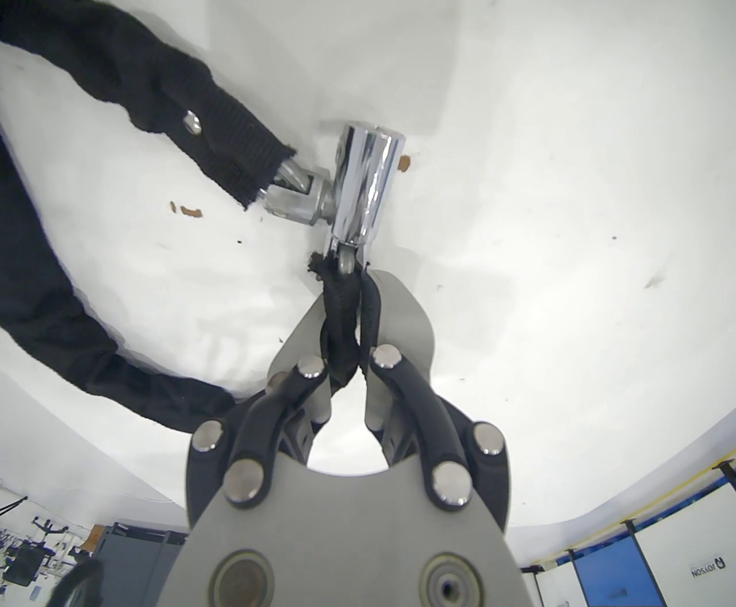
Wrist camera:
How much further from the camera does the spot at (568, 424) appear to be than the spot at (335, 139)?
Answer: 11.8 centimetres
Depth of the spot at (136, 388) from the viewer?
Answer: 15.7 centimetres
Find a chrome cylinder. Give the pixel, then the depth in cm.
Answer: (364, 183), 8.0 centimetres
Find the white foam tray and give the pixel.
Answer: white foam tray not found
